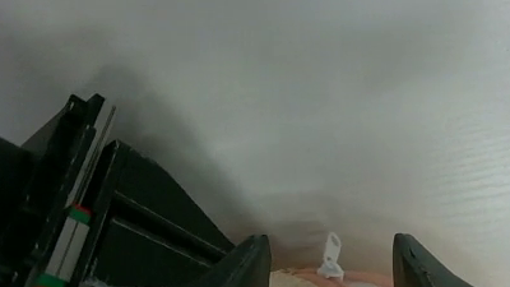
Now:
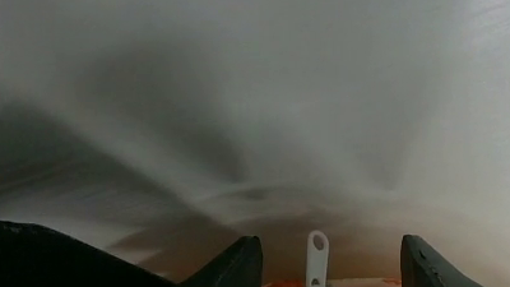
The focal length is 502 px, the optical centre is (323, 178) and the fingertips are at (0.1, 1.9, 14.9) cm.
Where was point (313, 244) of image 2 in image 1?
[330, 239]
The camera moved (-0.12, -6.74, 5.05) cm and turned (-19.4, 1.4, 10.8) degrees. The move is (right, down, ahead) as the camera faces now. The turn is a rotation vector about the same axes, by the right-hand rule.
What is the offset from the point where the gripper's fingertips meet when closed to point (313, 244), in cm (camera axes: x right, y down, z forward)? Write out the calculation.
In image 1: (330, 239)
Lens distortion: small
With the camera's turn undone = (330, 239) rotated by (19.4, -1.4, -10.8) degrees = (313, 67)
Disparity in y = 67 - 244 = -177 px
Pixels from centre = 67 - 178 = -111 px
Depth = (focal length · move down - pixels from centre · move ahead) / disparity = (502 · (-6.74) - (-111) · 5.05) / (-177) = (-3383.48 - (-560.55)) / (-177) = -2822.93 / (-177) = 15.9 cm
Right of the camera = (x - centre x) · depth / focal length = (313 - 323) · 15.9 / 502 = -0.3 cm
Down from the camera = (y - centre y) · depth / focal length = (244 - 178) · 15.9 / 502 = 2.1 cm
From the fingertips = (right, down, depth) - fingertips = (-0.3, 2.1, 15.9) - (0.1, 1.9, 14.9) = (-0.4, 0.2, 1.0) cm
Would the fingertips close on that exact spot? maybe
